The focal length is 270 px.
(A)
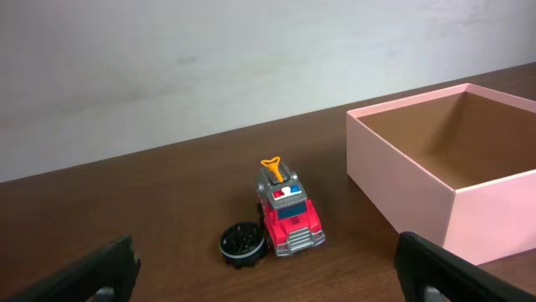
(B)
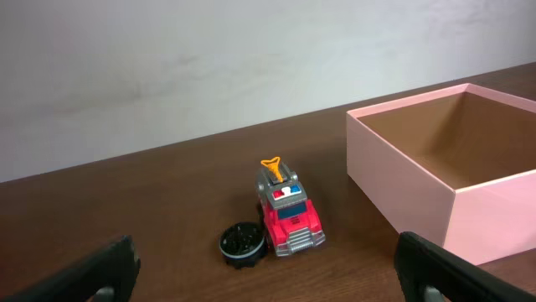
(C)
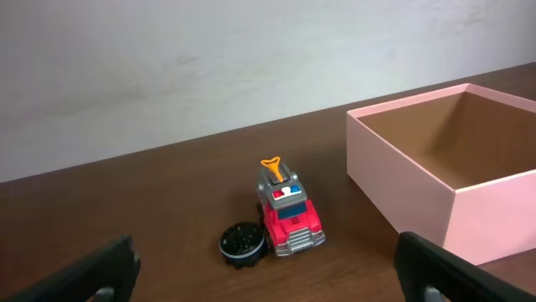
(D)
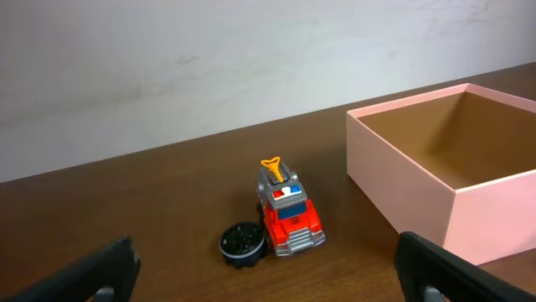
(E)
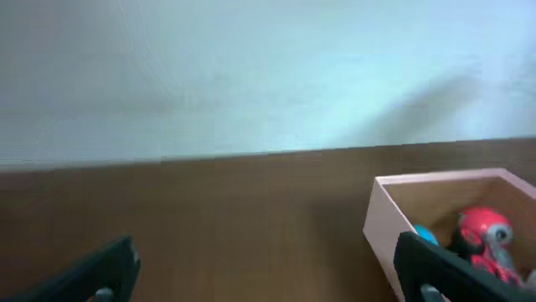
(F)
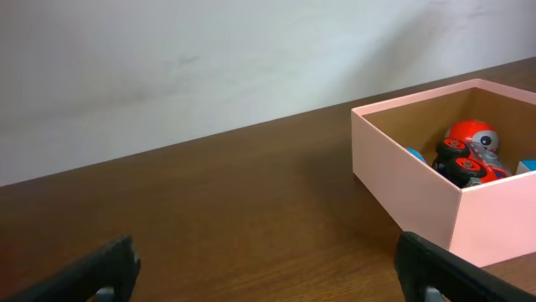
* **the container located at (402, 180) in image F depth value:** 27.8 cm.
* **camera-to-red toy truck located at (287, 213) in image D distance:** 28.6 cm.
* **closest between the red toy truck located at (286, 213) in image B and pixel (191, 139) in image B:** The red toy truck located at (286, 213) in image B.
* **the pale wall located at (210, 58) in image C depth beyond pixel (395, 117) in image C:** 18.0 cm.
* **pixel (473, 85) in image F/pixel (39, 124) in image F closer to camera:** Pixel (473, 85) in image F.
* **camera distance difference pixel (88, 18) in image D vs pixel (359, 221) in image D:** 15.5 cm.
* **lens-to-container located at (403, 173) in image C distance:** 26.6 cm.
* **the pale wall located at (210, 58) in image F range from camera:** 55.6 cm.
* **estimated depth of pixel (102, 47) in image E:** 50.2 cm.
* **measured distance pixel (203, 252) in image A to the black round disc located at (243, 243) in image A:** 5.9 cm.
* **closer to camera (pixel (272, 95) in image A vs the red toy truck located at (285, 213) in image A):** The red toy truck located at (285, 213) in image A.
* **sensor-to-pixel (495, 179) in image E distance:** 37.6 cm.
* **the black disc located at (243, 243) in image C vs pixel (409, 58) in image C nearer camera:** The black disc located at (243, 243) in image C.
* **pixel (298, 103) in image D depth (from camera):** 63.8 cm.
